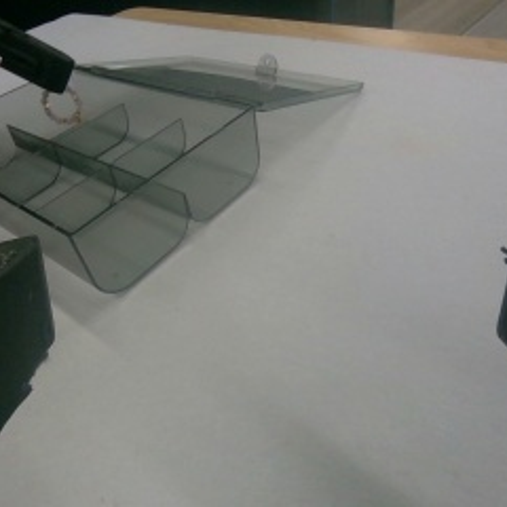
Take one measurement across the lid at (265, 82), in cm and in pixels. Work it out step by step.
True span ≈ 16.9 cm
Endpoints: (123, 82), (353, 82)
Span in pixels = 353 - 123 = 230 px
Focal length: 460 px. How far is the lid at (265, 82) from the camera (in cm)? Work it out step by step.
Distance from the camera = focal length * true span / span in pixels = 460 * 16.9 / 230 = 33.8 cm
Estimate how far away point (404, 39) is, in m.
0.455
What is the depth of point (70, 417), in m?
0.173
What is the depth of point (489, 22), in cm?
215.3
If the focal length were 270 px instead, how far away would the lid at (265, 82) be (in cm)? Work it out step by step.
Distance from the camera = focal length * true span / span in pixels = 270 * 16.9 / 230 = 19.8 cm
